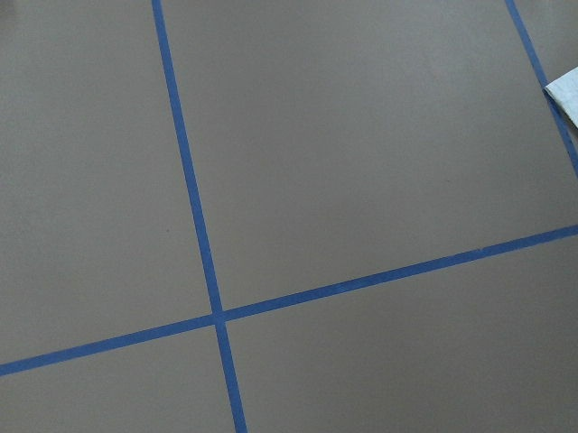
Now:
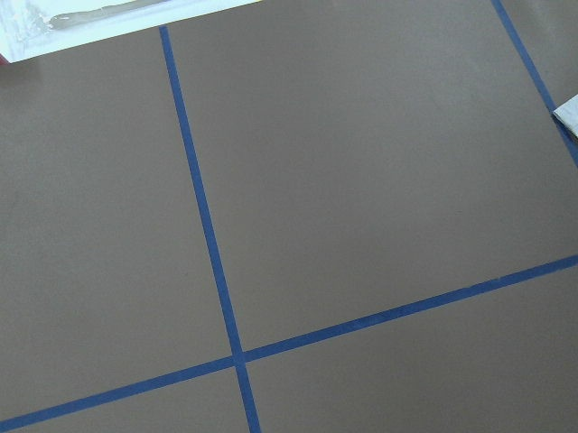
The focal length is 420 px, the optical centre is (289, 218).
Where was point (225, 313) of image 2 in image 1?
[206, 271]
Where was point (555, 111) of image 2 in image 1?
[547, 86]
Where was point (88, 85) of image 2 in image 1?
[68, 28]
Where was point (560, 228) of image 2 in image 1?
[544, 203]
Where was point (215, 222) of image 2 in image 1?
[199, 179]
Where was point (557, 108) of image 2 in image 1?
[549, 84]
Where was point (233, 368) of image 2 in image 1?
[212, 326]
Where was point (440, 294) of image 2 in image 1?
[423, 262]
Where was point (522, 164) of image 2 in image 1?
[511, 137]
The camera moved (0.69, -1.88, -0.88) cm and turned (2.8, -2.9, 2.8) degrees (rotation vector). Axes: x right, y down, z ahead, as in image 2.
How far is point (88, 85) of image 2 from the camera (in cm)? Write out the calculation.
In image 1: (68, 28)
Lens distortion: small
Corrected for the turn = (68, 28) rotated by (-2.8, 2.9, -2.8) degrees = (90, 66)
Shift in y = 66 − 85 = -19 px
Pixels from centre = 66 − 218 = -152 px
Depth = (focal length × move down − pixels from centre × move ahead) / shift = (420 × (-1.88) − (-152) × (-0.88)) / (-19) = (-789.6 − 133.76) / (-19) = -923.36 / (-19) = 48.6 cm
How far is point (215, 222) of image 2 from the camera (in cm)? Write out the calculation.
In image 1: (199, 179)
Lens distortion: small
Corrected for the turn = (199, 179) rotated by (-2.8, 2.9, -2.8) degrees = (220, 204)
Shift in y = 204 − 222 = -18 px
Pixels from centre = 204 − 218 = -14 px
Depth = (focal length × move down − pixels from centre × move ahead) / shift = (420 × (-1.88) − (-14) × (-0.88)) / (-18) = (-789.6 − 12.32) / (-18) = -801.92 / (-18) = 44.6 cm
